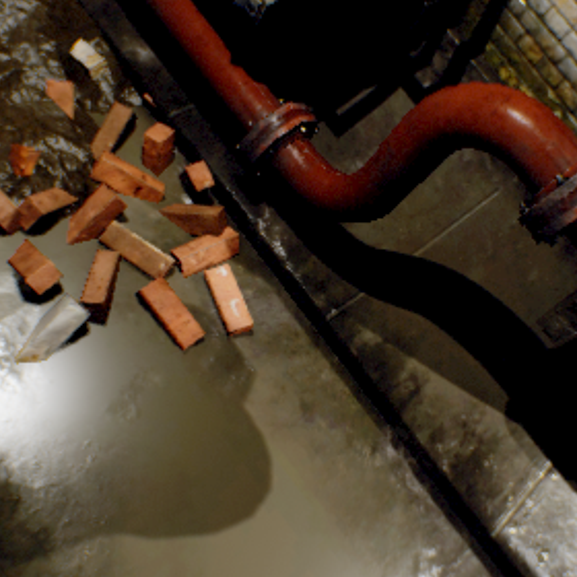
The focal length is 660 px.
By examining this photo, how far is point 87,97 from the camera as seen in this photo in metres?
3.24

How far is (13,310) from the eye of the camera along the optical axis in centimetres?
270

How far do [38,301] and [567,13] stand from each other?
2.75 m

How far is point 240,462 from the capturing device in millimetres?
2785

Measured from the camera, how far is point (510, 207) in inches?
138

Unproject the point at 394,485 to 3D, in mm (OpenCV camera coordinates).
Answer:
(499, 911, 3019)

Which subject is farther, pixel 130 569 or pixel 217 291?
pixel 217 291

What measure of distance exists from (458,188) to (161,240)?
1598mm

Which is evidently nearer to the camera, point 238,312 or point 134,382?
point 134,382

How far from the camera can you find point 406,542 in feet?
9.58

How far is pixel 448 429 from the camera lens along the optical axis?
3.10m

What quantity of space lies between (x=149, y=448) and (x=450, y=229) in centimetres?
189

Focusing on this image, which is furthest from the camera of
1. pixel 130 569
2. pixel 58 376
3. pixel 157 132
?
pixel 157 132

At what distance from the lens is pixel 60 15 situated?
326 cm

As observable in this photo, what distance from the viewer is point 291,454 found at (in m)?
2.89

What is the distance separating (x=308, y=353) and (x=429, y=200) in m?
1.09

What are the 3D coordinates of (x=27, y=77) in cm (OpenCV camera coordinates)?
(-116, -95, 307)

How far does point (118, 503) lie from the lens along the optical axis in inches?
100

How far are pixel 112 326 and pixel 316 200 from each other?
3.34ft

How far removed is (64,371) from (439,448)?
5.53 feet

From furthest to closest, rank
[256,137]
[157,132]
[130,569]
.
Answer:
[157,132]
[256,137]
[130,569]

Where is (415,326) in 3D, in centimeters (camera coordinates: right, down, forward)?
(65, 19, 327)
